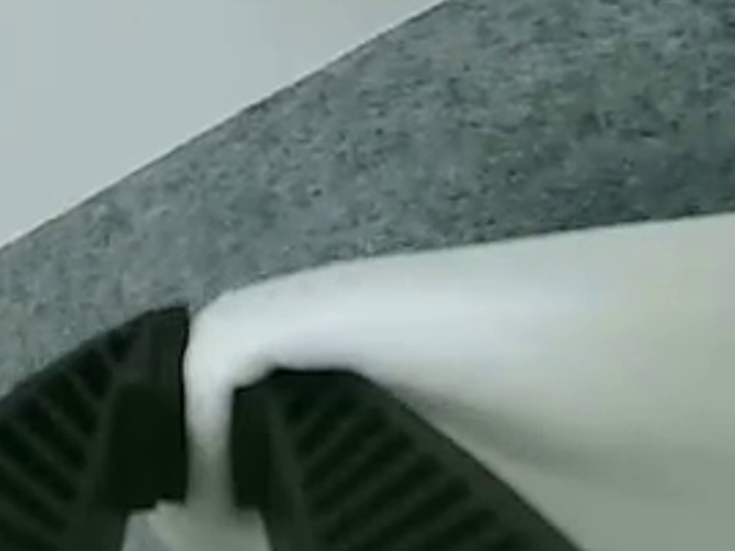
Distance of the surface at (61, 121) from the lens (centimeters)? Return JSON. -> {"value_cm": 28.5}
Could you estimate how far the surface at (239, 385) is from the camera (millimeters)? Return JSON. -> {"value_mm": 126}
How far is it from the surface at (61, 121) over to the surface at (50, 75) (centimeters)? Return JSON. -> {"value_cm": 1.5}
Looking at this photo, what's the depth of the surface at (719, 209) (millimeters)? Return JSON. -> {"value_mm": 247}
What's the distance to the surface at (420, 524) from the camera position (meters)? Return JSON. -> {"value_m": 0.102}
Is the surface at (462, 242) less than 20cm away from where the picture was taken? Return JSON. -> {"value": false}
